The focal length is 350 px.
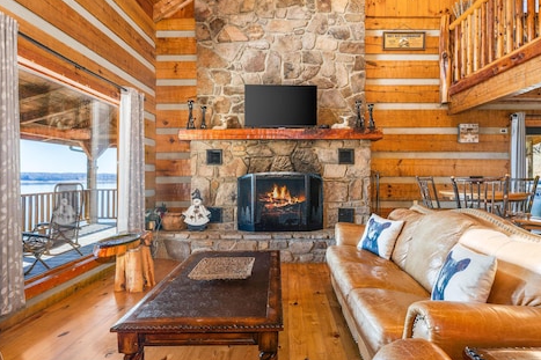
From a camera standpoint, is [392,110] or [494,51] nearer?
[494,51]

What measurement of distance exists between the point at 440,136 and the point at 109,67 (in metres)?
4.61

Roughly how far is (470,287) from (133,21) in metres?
4.83

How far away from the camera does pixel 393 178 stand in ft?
17.2

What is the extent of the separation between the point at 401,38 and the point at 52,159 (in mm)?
5358

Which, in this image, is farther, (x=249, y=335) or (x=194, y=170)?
(x=194, y=170)

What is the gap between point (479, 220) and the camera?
212 cm

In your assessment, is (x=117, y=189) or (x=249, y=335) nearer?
(x=249, y=335)

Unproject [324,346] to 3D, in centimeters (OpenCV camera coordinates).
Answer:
(35, 107, 224)

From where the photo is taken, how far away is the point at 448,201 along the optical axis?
5.10 metres

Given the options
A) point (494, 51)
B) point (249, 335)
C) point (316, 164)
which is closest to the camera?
point (249, 335)

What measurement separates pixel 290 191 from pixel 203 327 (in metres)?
3.21

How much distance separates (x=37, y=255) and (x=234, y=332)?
8.68 feet

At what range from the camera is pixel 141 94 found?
4.49 metres

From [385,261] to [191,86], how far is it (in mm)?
3935

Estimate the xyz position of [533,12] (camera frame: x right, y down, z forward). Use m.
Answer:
(2.56, -1.63, 3.27)

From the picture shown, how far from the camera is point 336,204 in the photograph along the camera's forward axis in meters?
4.86

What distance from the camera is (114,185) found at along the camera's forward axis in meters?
5.74

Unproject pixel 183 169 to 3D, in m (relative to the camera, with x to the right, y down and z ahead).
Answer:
(-1.32, -0.16, 5.38)

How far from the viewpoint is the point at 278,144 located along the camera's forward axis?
4.89 m

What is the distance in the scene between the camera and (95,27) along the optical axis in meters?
3.73

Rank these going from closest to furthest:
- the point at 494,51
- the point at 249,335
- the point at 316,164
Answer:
1. the point at 249,335
2. the point at 494,51
3. the point at 316,164

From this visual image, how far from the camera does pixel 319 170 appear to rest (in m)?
4.86
